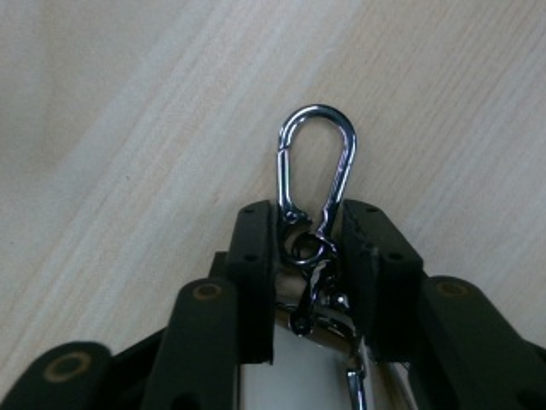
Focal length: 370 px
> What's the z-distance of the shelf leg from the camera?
The camera can't see the shelf leg from here.
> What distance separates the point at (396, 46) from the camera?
I'd estimate 104 millimeters.
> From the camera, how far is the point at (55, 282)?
115 millimeters or so.
